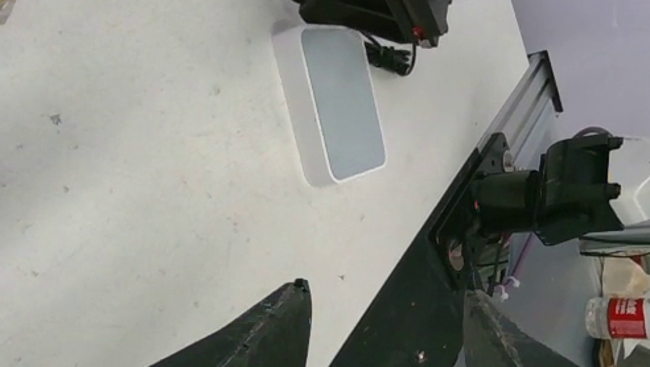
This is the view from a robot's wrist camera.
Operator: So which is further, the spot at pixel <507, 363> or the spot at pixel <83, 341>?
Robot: the spot at pixel <83, 341>
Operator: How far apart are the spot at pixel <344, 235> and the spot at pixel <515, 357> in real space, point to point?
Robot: 13.0 inches
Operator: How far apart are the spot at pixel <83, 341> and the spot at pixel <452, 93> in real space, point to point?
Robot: 16.1 inches
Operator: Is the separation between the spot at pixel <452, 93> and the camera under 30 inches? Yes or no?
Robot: yes
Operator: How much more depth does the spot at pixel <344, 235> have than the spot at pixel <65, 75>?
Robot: 5.4 inches
